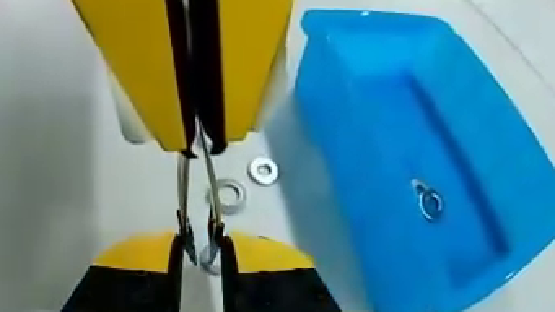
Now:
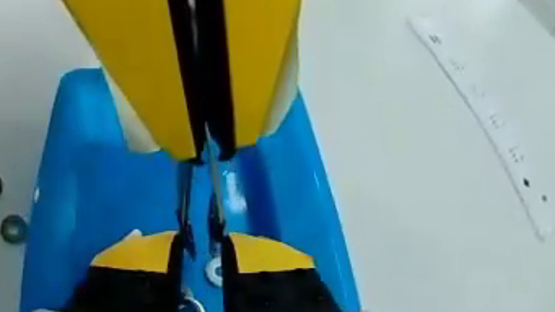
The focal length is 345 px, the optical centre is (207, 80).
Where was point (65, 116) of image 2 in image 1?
[319, 47]
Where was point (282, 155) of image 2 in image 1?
[448, 75]
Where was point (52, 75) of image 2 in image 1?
hidden
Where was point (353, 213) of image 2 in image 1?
hidden
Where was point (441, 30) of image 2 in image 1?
out of view
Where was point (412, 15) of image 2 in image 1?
out of view
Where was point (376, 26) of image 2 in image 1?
out of view
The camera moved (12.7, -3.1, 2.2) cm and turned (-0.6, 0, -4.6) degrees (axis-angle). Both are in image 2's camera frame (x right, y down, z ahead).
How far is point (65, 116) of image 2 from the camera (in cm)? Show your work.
In image 1: (319, 47)
Lens distortion: too large to triangulate
Depth by eye ≈ 15.2 cm
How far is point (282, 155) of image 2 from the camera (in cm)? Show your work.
In image 1: (448, 75)
Lens distortion: too large to triangulate
Depth by eye ≈ 17.3 cm
